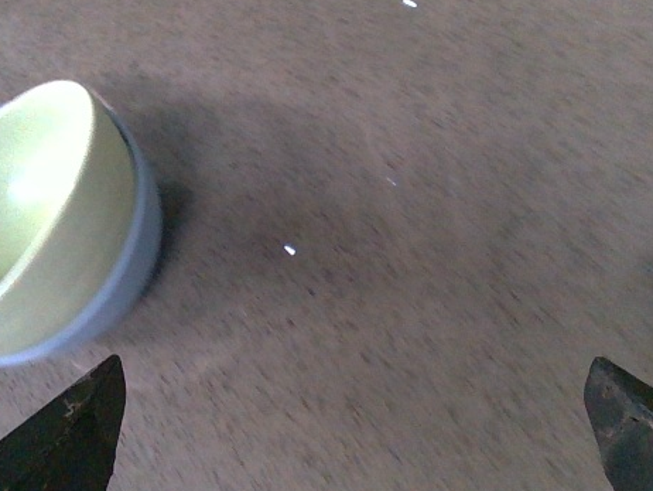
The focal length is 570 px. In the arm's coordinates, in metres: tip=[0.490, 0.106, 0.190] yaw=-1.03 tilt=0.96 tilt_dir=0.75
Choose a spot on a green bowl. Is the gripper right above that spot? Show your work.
Green bowl: at (2, 231)
Spot straight below the gripper: (420, 439)
Gap right in the image ≈ -0.211 m
Gap up in the image ≈ 0.106 m
Image right, in the arm's axes = (cos(yaw), sin(yaw)) = (cos(-1.03), sin(-1.03)) = (0.515, -0.857)
Image up, in the arm's axes = (-sin(yaw), cos(yaw)) = (0.857, 0.515)
Move = gap right · image right + gap up · image up = -0.211 · (0.515, -0.857) + 0.106 · (0.857, 0.515) = (-0.018, 0.235) m
New position = tip + move = (0.490, 0.106) + (-0.018, 0.235) = (0.472, 0.341) m
Distance to move = √((-0.018)² + 0.235²) = 0.236 m
Lined up (within 0.02 m)? 0.236 ≥ 0.02, so no
